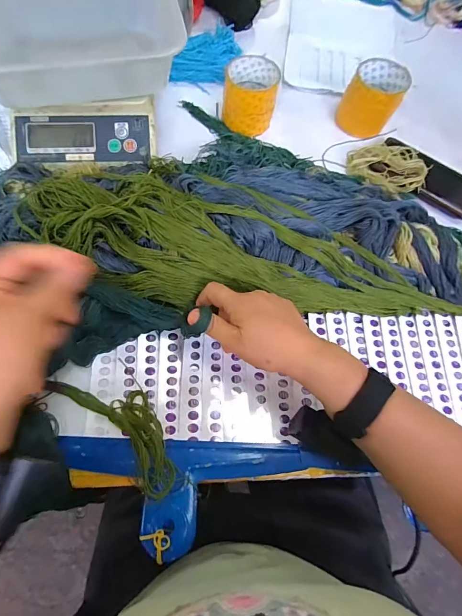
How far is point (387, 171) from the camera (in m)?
0.503
